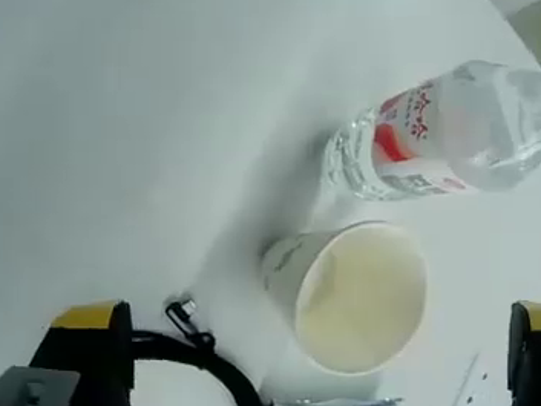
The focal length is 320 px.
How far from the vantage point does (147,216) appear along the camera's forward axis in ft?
0.61

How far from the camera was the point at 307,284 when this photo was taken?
12.6 cm

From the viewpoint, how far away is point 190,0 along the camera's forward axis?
195mm

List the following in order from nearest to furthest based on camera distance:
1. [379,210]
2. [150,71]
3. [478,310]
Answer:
[150,71]
[379,210]
[478,310]

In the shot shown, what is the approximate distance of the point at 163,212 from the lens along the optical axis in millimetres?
190

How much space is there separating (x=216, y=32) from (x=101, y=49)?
8.2cm

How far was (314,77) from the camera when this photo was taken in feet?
0.74

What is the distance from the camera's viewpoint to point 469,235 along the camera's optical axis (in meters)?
0.28

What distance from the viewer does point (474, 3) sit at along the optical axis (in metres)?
0.31

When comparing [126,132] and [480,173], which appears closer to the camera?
[480,173]

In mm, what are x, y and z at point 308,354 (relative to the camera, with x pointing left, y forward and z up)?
(-14, 123, -63)

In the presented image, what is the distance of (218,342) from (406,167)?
0.15m

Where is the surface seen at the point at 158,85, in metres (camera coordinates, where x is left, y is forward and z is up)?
(0.073, 0.189, 0.072)

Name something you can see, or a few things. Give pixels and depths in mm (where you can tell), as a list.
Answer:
- cup [347,291]
- bottle [454,130]: 113 mm
- cable [196,400]
- table [101,97]: 177 mm

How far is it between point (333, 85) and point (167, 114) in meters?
0.12

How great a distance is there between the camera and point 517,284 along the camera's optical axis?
1.009ft

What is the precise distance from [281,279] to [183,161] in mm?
94

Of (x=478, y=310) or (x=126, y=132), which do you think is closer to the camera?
(x=126, y=132)
